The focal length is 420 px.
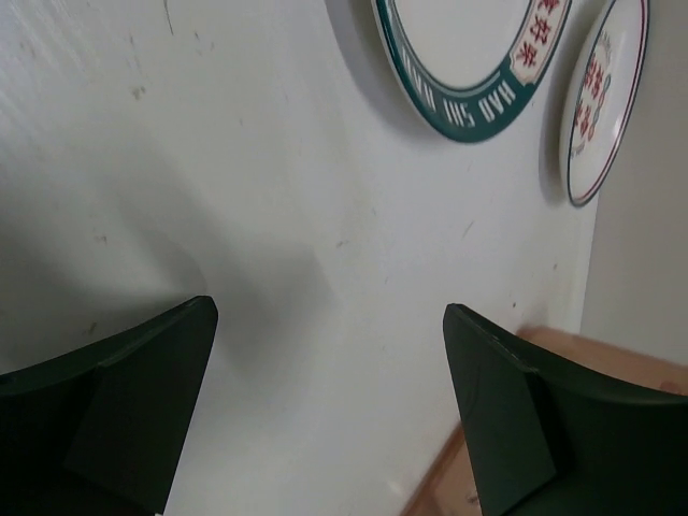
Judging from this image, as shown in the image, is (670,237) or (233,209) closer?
(233,209)

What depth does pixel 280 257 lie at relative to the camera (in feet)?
0.58

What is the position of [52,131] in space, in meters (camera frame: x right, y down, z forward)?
(-0.075, -0.033, 0.107)

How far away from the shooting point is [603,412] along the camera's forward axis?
58mm

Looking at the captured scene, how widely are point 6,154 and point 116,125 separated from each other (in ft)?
0.09

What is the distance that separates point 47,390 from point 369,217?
16.2 cm

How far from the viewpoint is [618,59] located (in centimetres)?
41.5

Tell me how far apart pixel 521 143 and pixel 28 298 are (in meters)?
0.33

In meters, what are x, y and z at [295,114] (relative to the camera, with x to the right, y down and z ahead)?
(-0.019, -0.056, 0.161)

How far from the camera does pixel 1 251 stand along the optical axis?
106mm

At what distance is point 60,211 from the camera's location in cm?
11.3

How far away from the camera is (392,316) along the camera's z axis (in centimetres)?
25.8

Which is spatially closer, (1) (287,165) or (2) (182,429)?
(2) (182,429)

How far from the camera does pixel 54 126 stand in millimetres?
107

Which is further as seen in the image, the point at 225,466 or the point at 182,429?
the point at 225,466

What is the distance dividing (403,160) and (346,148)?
1.77 inches

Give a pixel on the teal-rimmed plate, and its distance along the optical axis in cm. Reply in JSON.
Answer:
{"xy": [462, 65], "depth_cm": 22.4}

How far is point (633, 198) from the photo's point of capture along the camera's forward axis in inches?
21.13
